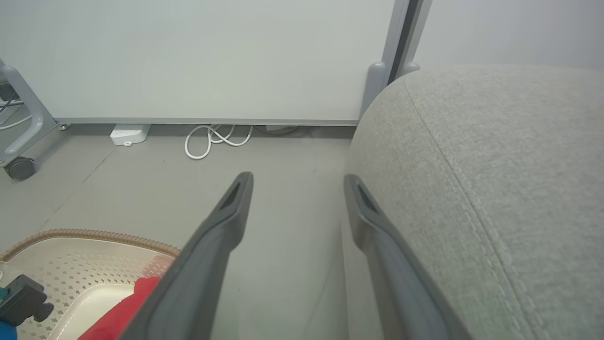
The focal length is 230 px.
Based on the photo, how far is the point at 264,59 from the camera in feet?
1.78

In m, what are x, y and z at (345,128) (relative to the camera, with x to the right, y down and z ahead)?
(0.150, -0.133, 0.766)

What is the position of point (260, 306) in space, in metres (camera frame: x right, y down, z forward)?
(-0.069, 0.240, 0.396)

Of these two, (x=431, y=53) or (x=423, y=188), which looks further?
(x=431, y=53)

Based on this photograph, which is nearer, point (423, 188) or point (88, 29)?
point (423, 188)

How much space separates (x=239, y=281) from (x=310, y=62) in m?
0.50

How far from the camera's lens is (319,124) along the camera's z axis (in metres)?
0.67

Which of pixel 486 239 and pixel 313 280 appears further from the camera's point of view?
pixel 313 280

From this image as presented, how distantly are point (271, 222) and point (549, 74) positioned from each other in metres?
0.49

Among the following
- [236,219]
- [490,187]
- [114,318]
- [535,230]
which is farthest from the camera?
[114,318]

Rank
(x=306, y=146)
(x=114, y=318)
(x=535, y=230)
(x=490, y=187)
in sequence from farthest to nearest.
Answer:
(x=306, y=146)
(x=114, y=318)
(x=490, y=187)
(x=535, y=230)

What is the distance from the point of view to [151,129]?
0.76 meters

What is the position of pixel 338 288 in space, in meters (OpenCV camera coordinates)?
(0.070, 0.219, 0.418)

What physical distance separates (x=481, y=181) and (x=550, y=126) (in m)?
0.07

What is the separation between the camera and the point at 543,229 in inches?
4.16

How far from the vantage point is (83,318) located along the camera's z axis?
36.4 centimetres

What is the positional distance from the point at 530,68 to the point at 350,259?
0.968 feet

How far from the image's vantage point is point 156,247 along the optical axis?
11.96 inches

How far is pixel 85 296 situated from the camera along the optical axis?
1.259 ft

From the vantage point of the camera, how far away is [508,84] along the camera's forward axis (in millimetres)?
200

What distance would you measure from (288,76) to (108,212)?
53.9cm

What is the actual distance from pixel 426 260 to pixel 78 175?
2.730 ft

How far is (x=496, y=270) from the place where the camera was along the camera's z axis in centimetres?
10.6
